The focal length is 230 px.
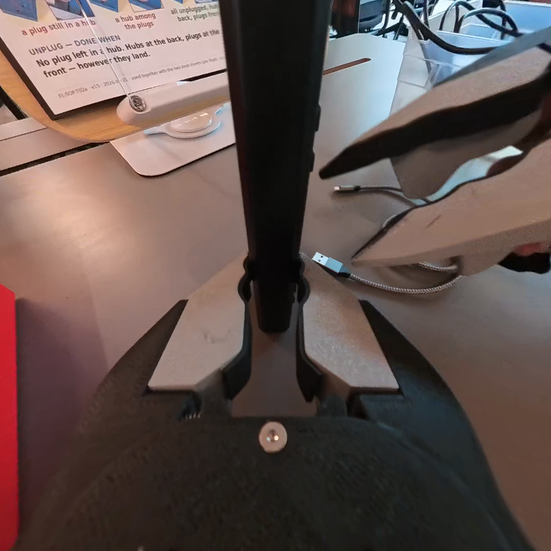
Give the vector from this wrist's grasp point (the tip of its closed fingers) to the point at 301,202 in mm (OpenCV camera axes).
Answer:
(10, -12, -67)

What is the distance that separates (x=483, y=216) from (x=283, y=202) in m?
0.066

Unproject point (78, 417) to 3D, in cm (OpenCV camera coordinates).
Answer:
(-12.8, 9.3, 15.0)

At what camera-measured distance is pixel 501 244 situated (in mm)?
79

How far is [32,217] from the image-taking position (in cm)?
25.9

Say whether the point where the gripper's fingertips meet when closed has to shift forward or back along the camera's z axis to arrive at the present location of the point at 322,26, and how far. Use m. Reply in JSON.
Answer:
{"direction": "back", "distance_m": 0.103}

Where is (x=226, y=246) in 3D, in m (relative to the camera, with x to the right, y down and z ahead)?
(-0.049, -0.028, 0.228)

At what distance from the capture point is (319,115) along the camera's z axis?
0.231 feet

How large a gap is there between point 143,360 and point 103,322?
153mm

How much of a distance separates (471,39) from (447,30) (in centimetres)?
12.5

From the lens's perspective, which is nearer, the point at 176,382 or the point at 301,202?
the point at 176,382

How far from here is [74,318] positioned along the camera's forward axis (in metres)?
0.190

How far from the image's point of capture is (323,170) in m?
0.131

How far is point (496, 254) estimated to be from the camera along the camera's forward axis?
10.4cm

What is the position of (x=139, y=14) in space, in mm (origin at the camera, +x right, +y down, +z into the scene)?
(-114, -219, 194)

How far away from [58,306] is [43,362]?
48 mm

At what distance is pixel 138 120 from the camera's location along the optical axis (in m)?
0.208

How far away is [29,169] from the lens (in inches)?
12.27

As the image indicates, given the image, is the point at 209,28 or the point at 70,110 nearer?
the point at 70,110

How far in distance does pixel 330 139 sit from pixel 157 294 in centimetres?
30.9

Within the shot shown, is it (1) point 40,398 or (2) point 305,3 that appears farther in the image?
(1) point 40,398

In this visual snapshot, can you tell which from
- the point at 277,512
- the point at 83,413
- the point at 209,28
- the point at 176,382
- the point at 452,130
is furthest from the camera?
the point at 209,28

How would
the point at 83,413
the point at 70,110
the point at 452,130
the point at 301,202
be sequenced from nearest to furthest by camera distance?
the point at 301,202 → the point at 452,130 → the point at 83,413 → the point at 70,110

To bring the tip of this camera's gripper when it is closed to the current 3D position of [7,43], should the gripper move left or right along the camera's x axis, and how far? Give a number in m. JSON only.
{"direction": "left", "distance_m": 0.188}

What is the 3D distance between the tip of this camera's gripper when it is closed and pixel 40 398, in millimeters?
188

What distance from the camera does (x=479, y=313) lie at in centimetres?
18.2

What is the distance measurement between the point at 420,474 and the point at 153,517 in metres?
0.049
